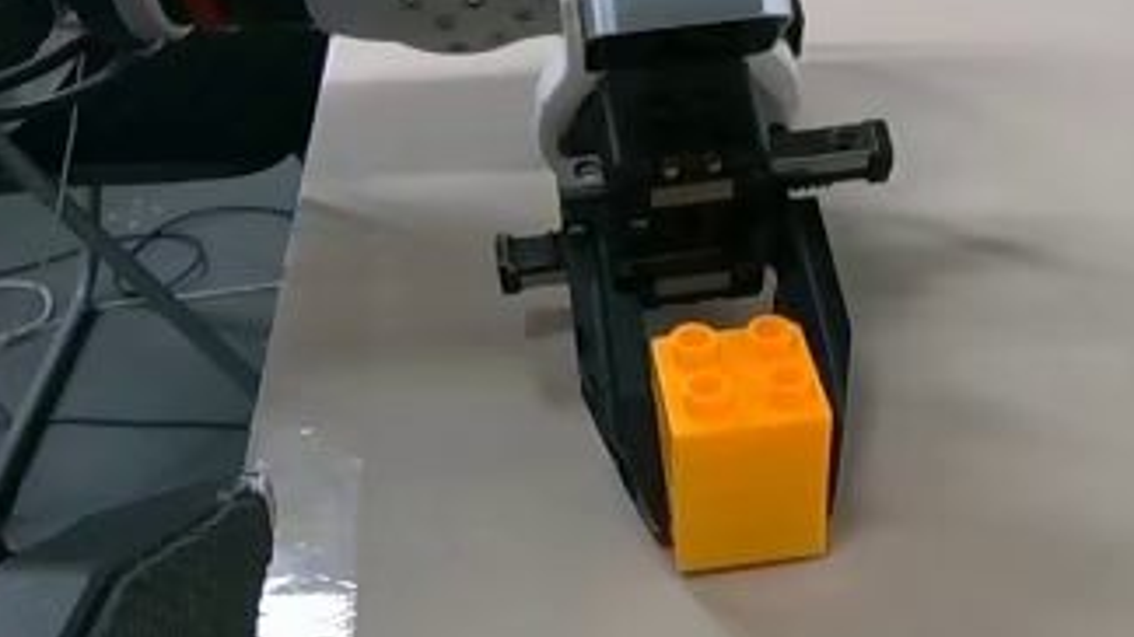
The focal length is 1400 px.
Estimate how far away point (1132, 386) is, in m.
0.317
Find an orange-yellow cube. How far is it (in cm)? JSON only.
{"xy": [743, 400], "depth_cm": 26.4}
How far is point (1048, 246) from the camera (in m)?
0.364
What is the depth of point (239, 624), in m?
0.090
